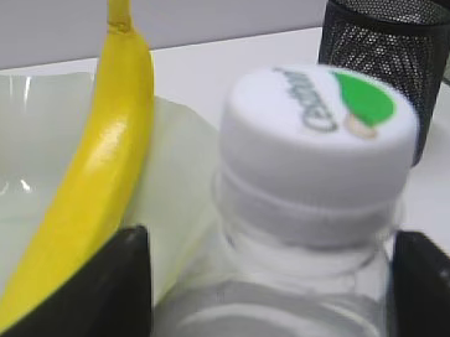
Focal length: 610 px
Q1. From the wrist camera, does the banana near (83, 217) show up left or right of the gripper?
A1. left

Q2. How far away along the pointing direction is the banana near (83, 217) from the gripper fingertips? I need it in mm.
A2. 131

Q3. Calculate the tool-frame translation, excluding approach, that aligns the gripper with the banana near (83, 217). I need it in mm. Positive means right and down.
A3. -78, 62

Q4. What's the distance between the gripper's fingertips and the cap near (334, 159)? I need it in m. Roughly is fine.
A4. 0.04

